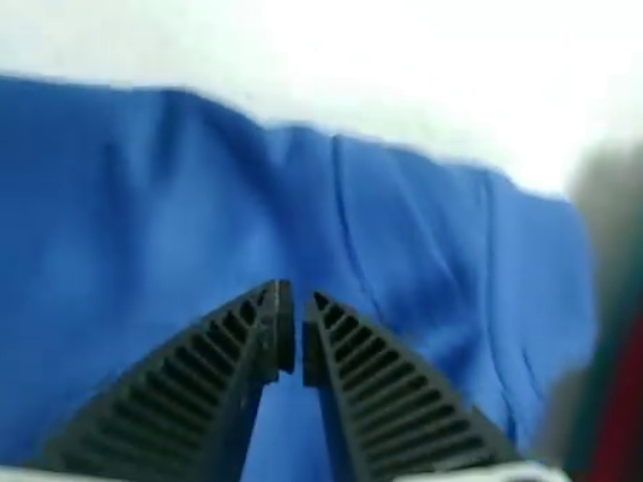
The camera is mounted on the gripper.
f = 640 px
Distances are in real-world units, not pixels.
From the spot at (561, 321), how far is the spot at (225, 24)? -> 12.0 cm
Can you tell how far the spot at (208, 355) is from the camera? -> 11.1 cm
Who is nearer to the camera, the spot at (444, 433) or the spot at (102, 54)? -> The spot at (444, 433)
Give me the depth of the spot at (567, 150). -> 17.4 cm
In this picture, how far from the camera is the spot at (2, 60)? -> 16.4 cm
